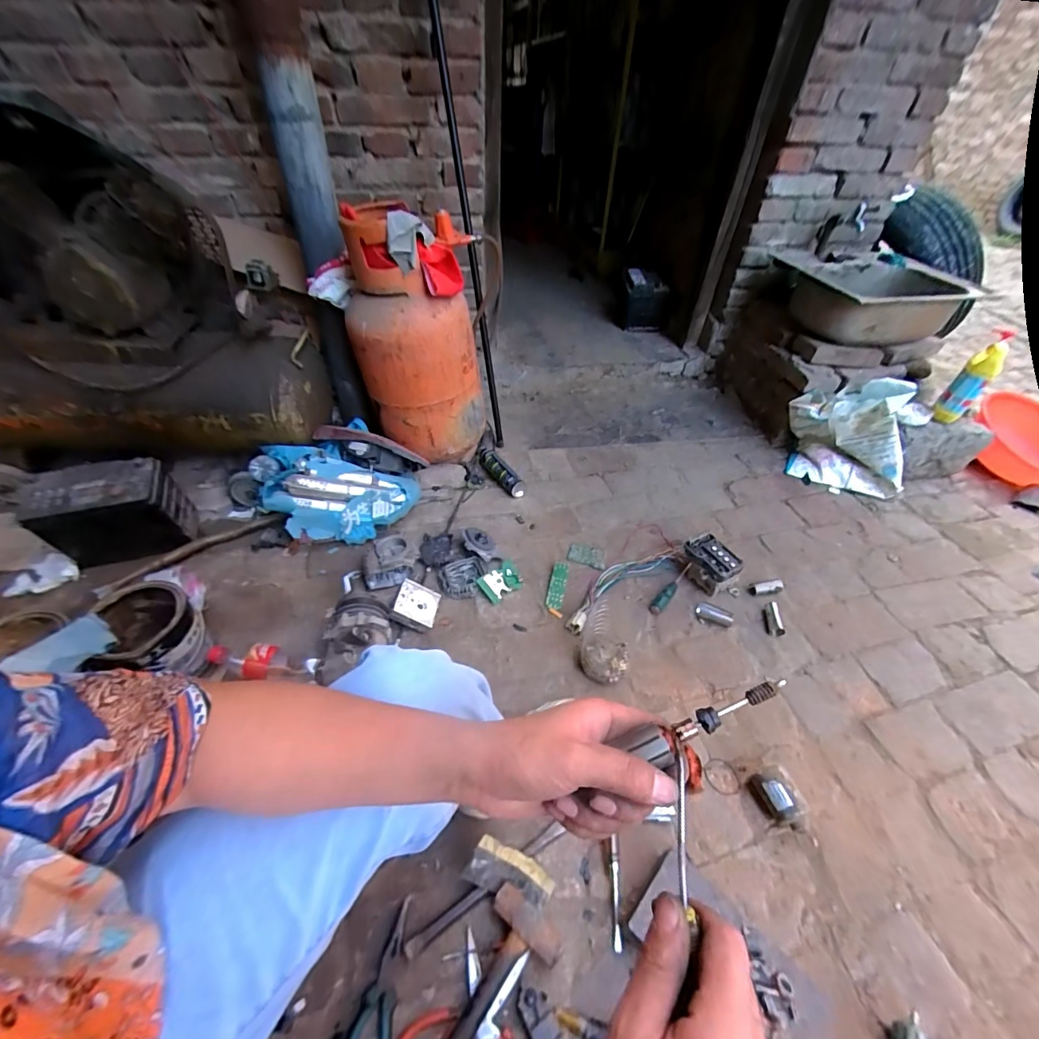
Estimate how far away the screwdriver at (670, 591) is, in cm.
106.3
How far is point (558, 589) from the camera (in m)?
1.048
